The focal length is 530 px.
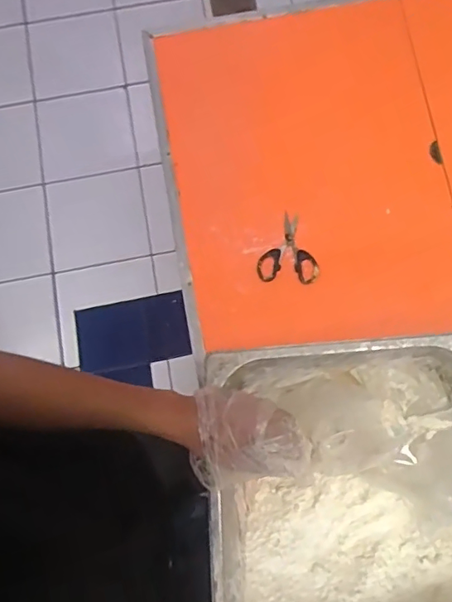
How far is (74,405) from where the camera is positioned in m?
0.510

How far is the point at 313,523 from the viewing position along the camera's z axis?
26.85 inches

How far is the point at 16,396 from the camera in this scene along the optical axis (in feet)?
1.596

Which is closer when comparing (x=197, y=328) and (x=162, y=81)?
(x=197, y=328)

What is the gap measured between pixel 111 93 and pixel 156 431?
1.764 metres

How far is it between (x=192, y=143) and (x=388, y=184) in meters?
0.358

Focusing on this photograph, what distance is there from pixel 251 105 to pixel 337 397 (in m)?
0.569

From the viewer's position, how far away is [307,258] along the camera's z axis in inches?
31.23

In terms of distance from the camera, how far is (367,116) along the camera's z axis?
873 millimetres

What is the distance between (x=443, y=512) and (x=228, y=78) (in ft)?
2.561

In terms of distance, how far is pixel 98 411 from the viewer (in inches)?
20.51

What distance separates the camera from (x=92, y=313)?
1.774 meters

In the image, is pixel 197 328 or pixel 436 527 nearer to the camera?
pixel 436 527

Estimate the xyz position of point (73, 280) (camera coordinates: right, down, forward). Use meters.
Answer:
(-0.481, -0.061, 1.831)

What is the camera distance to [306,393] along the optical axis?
0.663 metres

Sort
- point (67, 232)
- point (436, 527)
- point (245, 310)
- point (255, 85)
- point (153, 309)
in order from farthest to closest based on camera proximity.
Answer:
point (67, 232) → point (153, 309) → point (255, 85) → point (245, 310) → point (436, 527)

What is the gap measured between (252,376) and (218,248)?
238 mm

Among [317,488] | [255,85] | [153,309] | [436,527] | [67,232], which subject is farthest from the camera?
[67,232]

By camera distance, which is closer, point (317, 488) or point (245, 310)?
point (317, 488)

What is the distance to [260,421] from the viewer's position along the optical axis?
54.7 centimetres

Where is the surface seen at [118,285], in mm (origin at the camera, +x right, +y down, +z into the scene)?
(-333, -45, 1795)

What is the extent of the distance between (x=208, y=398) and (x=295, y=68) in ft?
2.035

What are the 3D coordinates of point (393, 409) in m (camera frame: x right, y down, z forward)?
(0.204, 0.132, 0.613)
